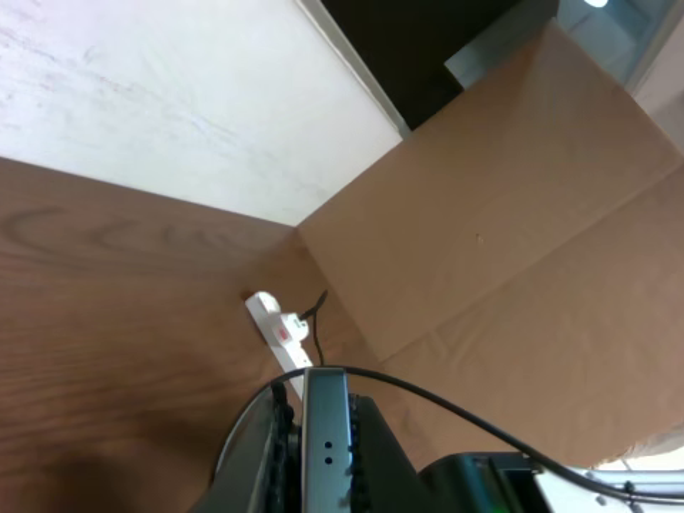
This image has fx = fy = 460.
Estimate depth: the socket @ (278, 327).
1: 74.1cm
2: 136.1cm
3: 458.7cm
4: 249.8cm
-> 1
Could you tell me how far apart the spot at pixel (636, 208) and the brown cardboard box @ (542, 244) really are?
1: 18.4cm
2: 3.9cm
3: 8.4cm
4: 1.8cm
-> 1
Which one is closer up, the brown cardboard box @ (542, 244) or the spot at pixel (679, 121)?
1: the spot at pixel (679, 121)
2: the brown cardboard box @ (542, 244)
-> 2
Range to the spot at pixel (456, 91)?
1: 486.6cm
2: 108.1cm
3: 229.4cm
-> 2
Relative to the camera, is the spot at pixel (151, 359) nearer than the spot at pixel (475, 178)?
1: No
2: Yes
-> 2
Give an estimate of the distance between the spot at pixel (456, 91) and the socket @ (278, 327).
1: 33.8cm
2: 70.5cm
3: 101.7cm
4: 48.8cm
-> 2
What's the camera depth reading for the spot at pixel (636, 208)?
1: 92.1cm
2: 43.7cm
-> 1
